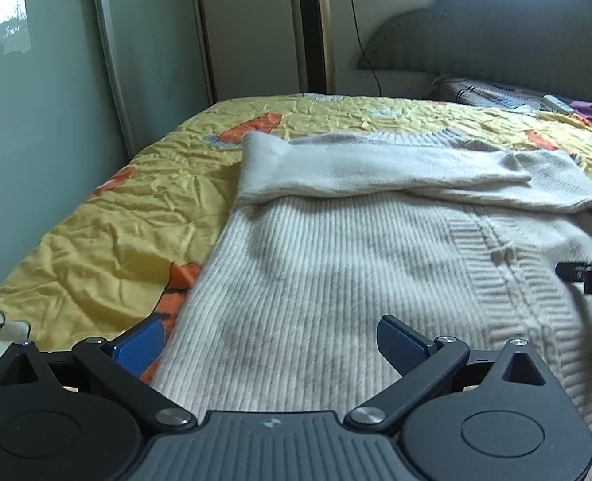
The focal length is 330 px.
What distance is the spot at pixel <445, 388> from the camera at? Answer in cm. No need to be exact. 8 cm.
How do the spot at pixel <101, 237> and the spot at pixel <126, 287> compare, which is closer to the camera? The spot at pixel <126, 287>.
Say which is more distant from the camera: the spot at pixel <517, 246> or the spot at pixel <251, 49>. The spot at pixel <251, 49>.
